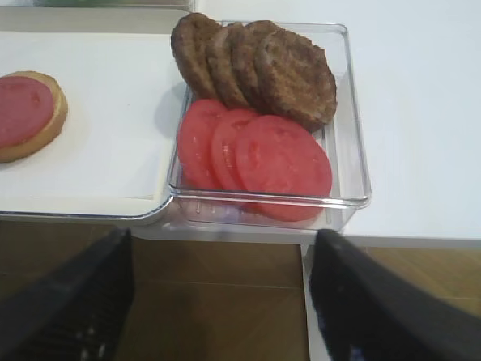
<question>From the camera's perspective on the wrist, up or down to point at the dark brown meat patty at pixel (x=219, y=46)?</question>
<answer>up</answer>
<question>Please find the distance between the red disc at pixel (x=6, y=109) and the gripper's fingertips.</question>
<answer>290 mm</answer>
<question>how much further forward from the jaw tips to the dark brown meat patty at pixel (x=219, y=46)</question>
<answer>230 mm</answer>
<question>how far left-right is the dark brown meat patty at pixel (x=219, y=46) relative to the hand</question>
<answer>left by 2 mm</answer>
